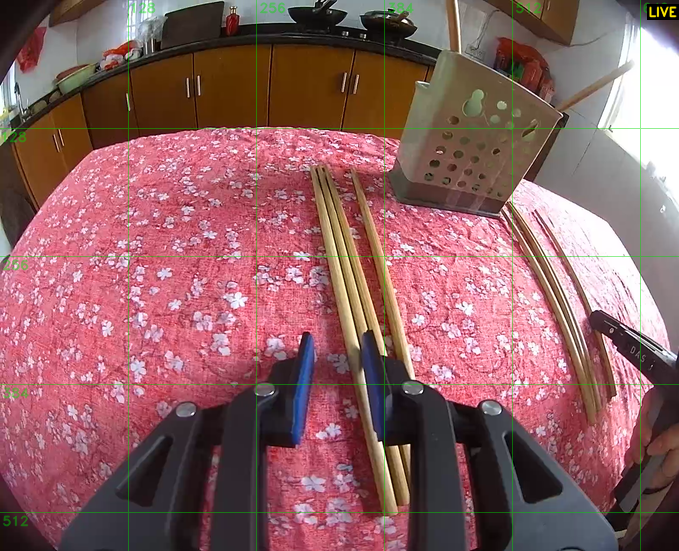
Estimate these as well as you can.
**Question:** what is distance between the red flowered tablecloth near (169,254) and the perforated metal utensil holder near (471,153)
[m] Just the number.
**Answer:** 0.250

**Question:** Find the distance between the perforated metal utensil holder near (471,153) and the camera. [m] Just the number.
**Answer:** 0.185

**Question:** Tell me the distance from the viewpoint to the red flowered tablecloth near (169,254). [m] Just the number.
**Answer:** 0.153

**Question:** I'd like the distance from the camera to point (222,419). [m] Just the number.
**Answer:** 0.069

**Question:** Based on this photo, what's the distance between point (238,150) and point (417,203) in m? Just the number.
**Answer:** 0.198

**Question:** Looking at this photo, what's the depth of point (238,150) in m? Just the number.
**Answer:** 0.249

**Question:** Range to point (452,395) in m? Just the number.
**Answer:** 0.125

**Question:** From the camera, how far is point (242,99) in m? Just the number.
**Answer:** 0.987

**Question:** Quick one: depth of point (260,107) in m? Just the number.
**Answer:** 1.046

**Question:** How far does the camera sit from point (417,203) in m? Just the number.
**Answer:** 0.227

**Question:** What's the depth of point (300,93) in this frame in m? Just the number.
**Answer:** 1.019

